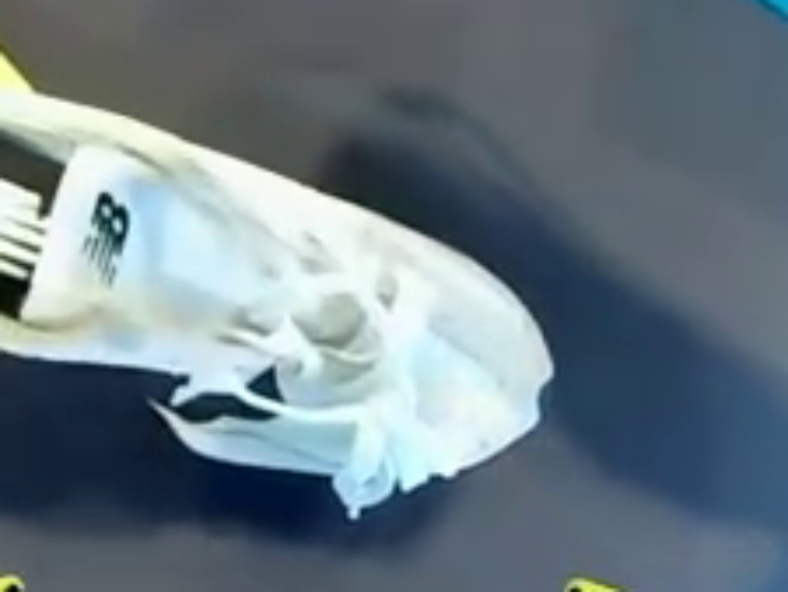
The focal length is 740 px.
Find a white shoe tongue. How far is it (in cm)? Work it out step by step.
Pixel: (134, 250)
Opposite edges: (47, 238), (250, 238)
Size in pixels = 250 - 47 = 203 px
True size: about 5.9 cm
Depth = focal length * true size / size in pixels = 740 * 5.9 / 203 = 21.5 cm
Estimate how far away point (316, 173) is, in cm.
31.1
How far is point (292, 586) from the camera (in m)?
0.323
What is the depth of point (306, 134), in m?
0.308
